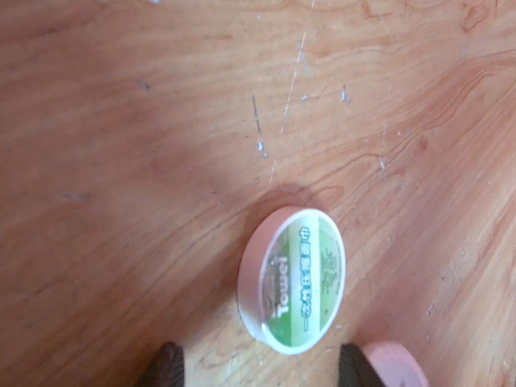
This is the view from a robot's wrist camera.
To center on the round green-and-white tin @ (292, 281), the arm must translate right.
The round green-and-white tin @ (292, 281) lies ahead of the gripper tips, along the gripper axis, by 2.2cm.
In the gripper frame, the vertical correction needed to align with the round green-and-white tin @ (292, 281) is 0.6cm up.
